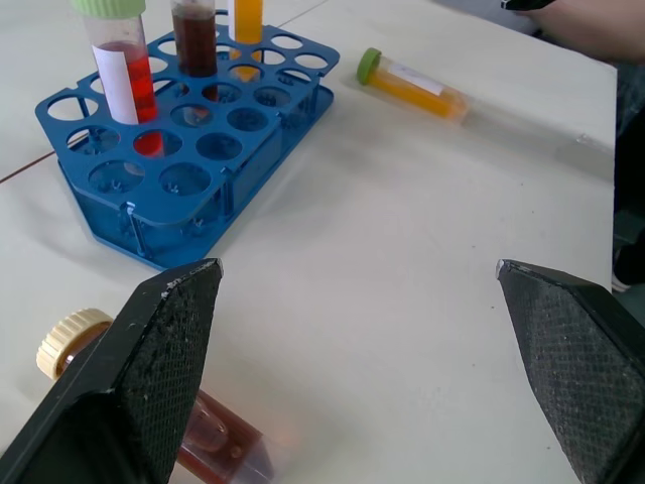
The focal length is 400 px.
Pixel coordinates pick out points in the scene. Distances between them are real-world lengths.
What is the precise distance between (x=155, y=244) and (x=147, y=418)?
0.632 feet

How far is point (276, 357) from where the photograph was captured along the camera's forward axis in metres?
0.211

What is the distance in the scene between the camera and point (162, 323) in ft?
0.226

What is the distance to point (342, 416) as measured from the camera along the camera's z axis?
19.8 centimetres

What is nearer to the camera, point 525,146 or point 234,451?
point 234,451

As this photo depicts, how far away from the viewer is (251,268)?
24.5cm

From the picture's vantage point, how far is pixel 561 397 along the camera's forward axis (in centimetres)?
7.4

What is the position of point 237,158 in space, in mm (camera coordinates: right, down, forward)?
(-50, -51, 239)

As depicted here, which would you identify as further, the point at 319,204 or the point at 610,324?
the point at 319,204

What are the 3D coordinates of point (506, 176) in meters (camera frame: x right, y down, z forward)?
(0.164, -0.059, 0.351)

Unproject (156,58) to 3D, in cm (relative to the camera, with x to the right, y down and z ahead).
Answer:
(-13.1, -14.9, 31.9)

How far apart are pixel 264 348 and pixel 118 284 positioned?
9.1cm

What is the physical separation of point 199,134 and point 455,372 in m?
0.208

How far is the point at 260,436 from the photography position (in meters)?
0.171

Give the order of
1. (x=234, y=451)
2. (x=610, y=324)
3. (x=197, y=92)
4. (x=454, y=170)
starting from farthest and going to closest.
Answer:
(x=454, y=170), (x=197, y=92), (x=234, y=451), (x=610, y=324)

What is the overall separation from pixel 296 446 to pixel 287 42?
353 millimetres

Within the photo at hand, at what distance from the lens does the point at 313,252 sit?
0.260 m

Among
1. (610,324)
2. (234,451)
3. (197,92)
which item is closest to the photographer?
(610,324)

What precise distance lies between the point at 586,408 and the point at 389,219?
229 millimetres

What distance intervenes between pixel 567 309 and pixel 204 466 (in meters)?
0.149

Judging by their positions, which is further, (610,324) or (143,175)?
(143,175)

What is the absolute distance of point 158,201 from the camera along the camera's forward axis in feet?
0.693

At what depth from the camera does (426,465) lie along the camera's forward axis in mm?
190
